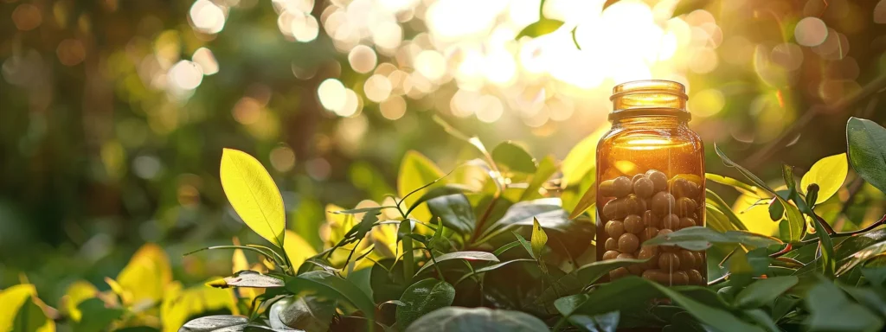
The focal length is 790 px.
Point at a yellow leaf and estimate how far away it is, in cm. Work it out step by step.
Position in the image: (253, 194)
Opposite edges: (226, 149), (282, 247)
Apparent size = sqrt((282 - 226)^2 + (247 - 149)^2) = 113 px
True size: about 5.4 cm
Distance from the camera = focal length * true size / apparent size = 790 * 5.4 / 113 = 37.8 cm
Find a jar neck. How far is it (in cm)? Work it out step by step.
Position in the image: (650, 121)
Opposite edges: (613, 122), (688, 120)
Apparent size = sqrt((688 - 613)^2 + (122 - 120)^2) = 75 px
True size: about 4.1 cm
Distance from the camera = focal length * true size / apparent size = 790 * 4.1 / 75 = 43.2 cm
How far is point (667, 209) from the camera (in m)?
0.39
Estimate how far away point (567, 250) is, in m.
0.42
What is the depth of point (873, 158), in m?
0.35
